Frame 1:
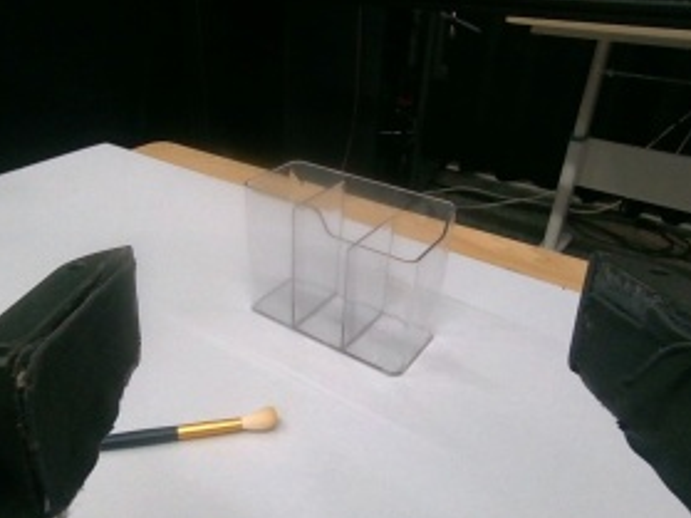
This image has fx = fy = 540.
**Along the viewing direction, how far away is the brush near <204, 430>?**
292 millimetres

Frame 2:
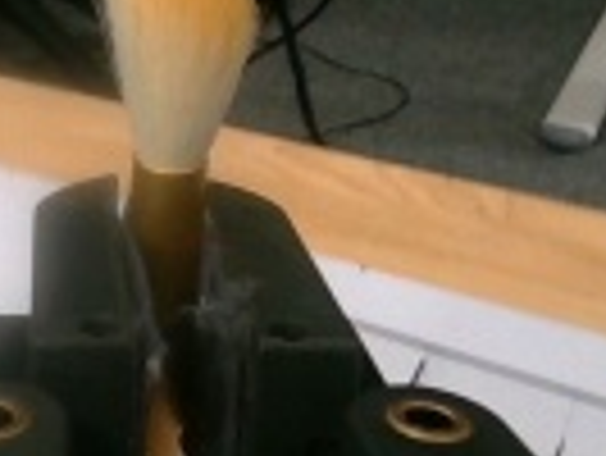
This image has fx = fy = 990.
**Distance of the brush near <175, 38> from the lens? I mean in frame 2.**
84 millimetres

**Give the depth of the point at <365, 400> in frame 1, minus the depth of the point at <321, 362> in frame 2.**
252 millimetres

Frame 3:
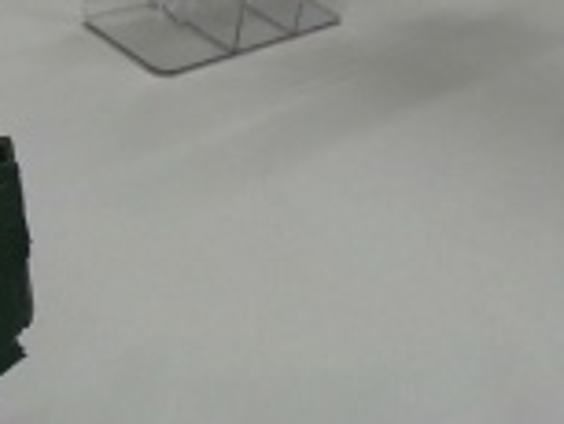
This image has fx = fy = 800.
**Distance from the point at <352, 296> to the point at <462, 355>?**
39 millimetres

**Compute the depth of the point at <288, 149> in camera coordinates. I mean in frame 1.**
1640 millimetres

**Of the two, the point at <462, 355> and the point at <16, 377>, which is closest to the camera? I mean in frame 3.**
The point at <16, 377>

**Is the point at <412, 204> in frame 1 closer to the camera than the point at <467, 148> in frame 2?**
Yes

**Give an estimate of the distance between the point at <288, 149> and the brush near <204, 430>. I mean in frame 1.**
1418 millimetres

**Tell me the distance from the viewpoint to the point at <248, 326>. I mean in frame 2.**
79 millimetres

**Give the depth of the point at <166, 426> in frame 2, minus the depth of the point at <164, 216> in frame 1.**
-435 millimetres

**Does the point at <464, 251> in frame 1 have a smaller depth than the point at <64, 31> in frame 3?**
No

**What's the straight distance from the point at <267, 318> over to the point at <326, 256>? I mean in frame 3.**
38 millimetres

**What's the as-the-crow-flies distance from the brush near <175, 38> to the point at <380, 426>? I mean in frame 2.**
36 millimetres

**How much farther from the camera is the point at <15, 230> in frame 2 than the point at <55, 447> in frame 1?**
424 millimetres

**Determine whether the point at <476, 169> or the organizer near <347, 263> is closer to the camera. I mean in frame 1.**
The organizer near <347, 263>

